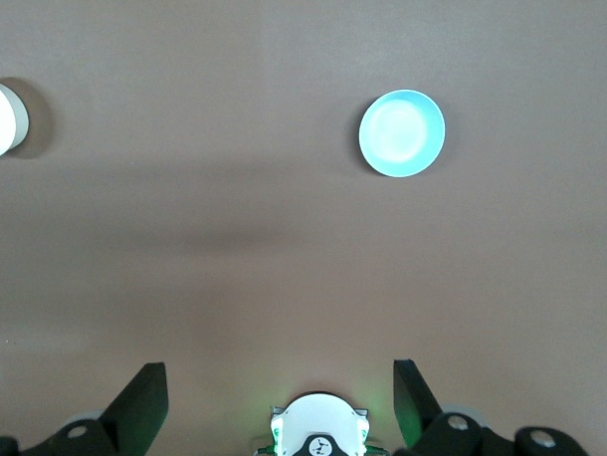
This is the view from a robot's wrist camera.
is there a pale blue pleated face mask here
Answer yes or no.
no
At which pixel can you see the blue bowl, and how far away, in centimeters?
<402, 133>, 57.4 cm
